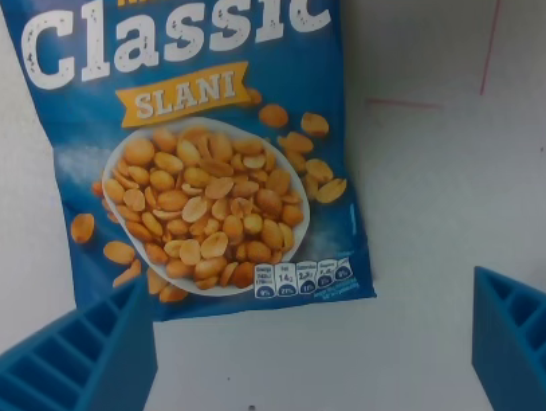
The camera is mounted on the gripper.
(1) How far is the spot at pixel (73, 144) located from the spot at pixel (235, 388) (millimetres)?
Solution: It comes to 159 mm.
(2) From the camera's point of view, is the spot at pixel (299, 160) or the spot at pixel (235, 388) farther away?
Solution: The more distant is the spot at pixel (235, 388).
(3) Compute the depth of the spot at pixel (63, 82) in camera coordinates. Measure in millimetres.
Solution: Close to 344 mm.
